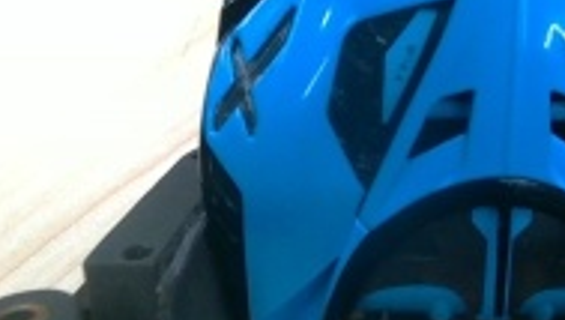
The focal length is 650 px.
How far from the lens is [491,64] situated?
60 millimetres

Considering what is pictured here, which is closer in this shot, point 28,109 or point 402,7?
point 402,7

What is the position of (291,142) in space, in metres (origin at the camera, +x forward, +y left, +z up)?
(0.068, -0.001, 0.002)

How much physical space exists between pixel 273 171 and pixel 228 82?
1.1cm

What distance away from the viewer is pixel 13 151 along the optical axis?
0.265 m

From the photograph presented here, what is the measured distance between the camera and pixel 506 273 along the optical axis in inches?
2.57

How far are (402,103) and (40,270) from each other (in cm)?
20.2

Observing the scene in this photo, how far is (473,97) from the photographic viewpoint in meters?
0.061

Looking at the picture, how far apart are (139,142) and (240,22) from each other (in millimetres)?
204

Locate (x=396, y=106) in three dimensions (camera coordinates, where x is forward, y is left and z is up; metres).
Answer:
(0.064, -0.011, 0.005)

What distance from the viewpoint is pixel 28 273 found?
238mm

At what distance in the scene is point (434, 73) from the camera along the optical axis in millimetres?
63

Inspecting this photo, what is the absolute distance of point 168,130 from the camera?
271 mm

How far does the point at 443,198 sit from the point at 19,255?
0.680 ft

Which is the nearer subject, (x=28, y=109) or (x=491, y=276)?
(x=491, y=276)

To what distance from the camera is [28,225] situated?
24.8 centimetres

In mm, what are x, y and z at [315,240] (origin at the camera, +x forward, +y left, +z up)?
(70, -4, -9)

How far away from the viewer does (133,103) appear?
278 mm

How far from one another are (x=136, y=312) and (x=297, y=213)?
2.0 centimetres

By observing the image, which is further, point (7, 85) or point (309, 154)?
point (7, 85)
